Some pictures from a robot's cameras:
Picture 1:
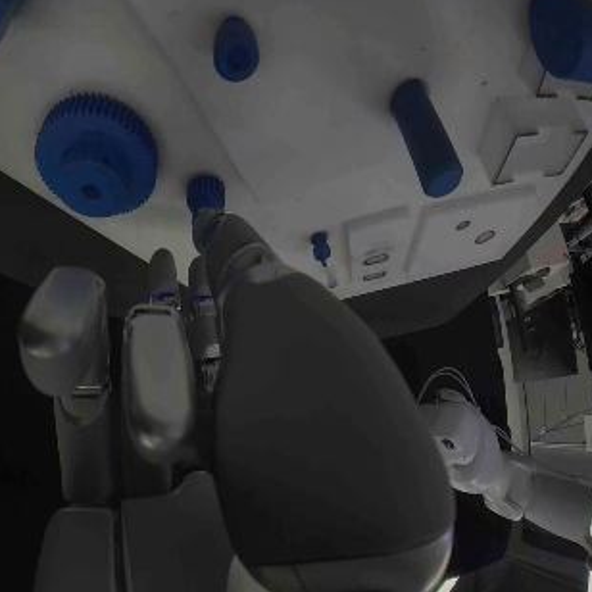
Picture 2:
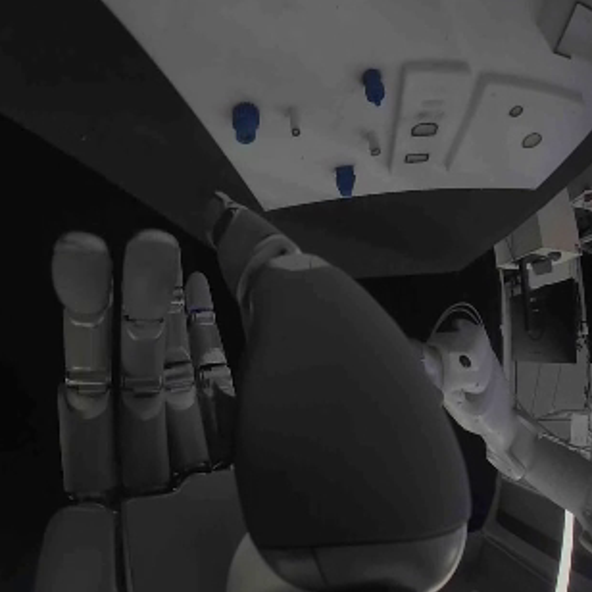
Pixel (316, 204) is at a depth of 0.348 meters.
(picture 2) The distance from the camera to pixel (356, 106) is 0.191 meters.
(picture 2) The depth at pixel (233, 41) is 0.131 meters.
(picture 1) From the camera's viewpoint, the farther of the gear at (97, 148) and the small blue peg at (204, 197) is the small blue peg.
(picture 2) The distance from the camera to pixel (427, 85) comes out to 0.157 meters.
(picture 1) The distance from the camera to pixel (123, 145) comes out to 0.087 meters.
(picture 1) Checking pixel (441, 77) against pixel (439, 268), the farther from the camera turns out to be pixel (439, 268).
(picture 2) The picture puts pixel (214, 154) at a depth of 0.238 meters.
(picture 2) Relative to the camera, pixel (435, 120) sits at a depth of 0.187 meters.
